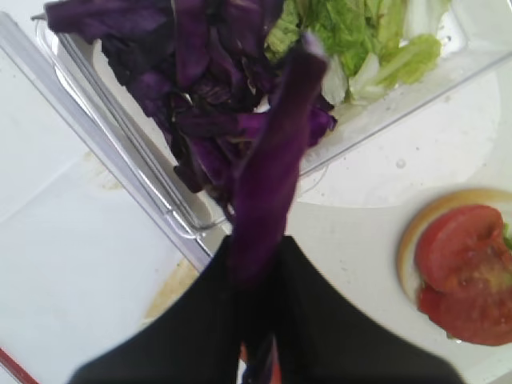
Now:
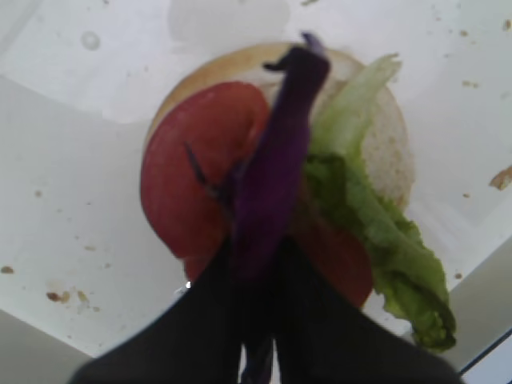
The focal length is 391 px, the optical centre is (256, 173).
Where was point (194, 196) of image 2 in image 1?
[453, 258]
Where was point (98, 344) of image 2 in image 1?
hidden
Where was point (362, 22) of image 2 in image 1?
out of view
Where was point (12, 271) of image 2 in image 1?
hidden
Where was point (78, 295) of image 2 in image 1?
hidden
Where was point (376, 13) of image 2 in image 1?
out of view
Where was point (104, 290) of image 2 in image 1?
hidden
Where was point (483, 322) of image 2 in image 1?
out of view
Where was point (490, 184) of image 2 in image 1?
out of view
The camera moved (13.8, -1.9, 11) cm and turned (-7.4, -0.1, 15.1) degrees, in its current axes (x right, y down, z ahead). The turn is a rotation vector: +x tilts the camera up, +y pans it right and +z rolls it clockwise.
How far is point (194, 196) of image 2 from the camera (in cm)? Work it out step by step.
Same point in image 1: (453, 258)
Lens distortion: small
Corrected for the turn = (453, 258) rotated by (7.4, 0.1, -15.1) degrees = (460, 154)
Shift in x = 460 - 194 = 266 px
Pixels from centre = 460 - 256 = 204 px
Depth = (focal length * move right - pixels from centre * move ahead) / shift = (391 * 13.8 - 204 * 11) / 266 = (5395.8 - 2244) / 266 = 3151.8 / 266 = 11.8 cm
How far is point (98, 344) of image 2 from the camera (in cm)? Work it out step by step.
Same point in image 1: hidden, so can't triangulate
Depth ≈ 17.5 cm
